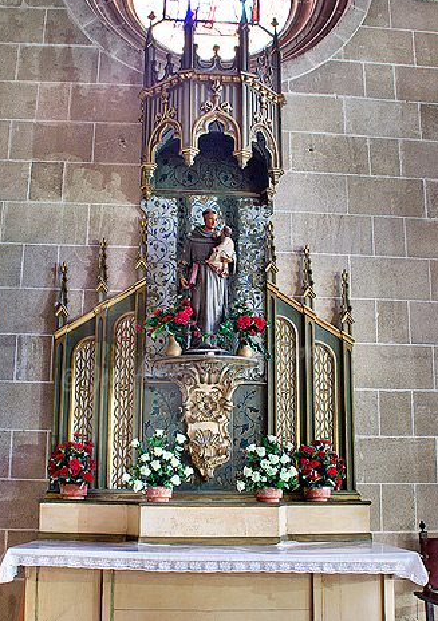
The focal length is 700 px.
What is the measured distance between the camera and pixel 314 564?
4523 millimetres

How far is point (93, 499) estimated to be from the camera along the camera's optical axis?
569cm

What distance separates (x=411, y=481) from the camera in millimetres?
6222

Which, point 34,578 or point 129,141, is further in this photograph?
point 129,141

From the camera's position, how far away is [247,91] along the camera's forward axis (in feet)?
20.1

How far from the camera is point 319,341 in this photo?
20.7 feet

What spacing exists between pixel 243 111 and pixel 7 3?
272cm

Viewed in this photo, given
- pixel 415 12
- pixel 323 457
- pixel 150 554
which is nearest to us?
pixel 150 554

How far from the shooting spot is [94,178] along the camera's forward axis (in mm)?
6520

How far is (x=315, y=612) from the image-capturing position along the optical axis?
4.65m

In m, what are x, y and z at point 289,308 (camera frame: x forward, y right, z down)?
(6.36, 0.64, -0.02)

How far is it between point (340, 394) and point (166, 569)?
95.8 inches

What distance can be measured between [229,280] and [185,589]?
272 centimetres

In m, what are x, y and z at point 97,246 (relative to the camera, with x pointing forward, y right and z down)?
(6.39, -1.11, -0.58)

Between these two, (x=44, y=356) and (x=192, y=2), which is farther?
(x=192, y=2)

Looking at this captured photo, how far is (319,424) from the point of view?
6137 millimetres

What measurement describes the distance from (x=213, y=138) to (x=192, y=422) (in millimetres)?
2635

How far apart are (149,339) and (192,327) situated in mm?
519

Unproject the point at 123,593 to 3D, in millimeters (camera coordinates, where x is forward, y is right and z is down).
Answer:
(4625, -638, 1901)

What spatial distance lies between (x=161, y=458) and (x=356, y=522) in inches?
66.3

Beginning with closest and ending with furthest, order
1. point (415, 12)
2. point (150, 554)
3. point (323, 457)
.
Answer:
point (150, 554) → point (323, 457) → point (415, 12)

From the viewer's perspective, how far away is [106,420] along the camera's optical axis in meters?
5.96

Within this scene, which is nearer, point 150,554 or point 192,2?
point 150,554
